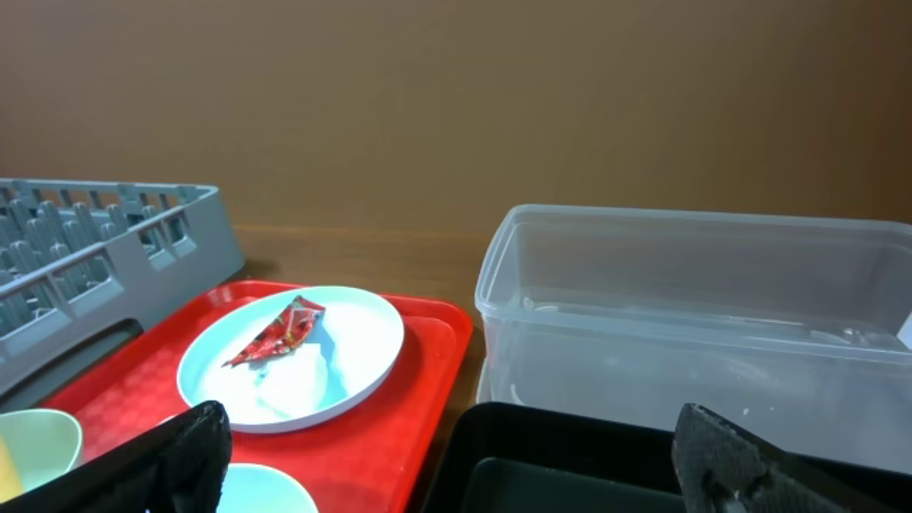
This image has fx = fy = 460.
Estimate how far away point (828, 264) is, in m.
0.38
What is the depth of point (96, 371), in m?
0.38
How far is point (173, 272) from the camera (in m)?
0.48
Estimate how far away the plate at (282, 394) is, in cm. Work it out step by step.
Real size ≈ 17.9 cm
Opposite edges: (178, 388), (403, 332)
Apparent size = √((403 − 178)² + (388 − 332)²) = 232 px
Distance from the camera = focal length × real size ÷ apparent size = 460 × 17.9 ÷ 232 = 35.5 cm
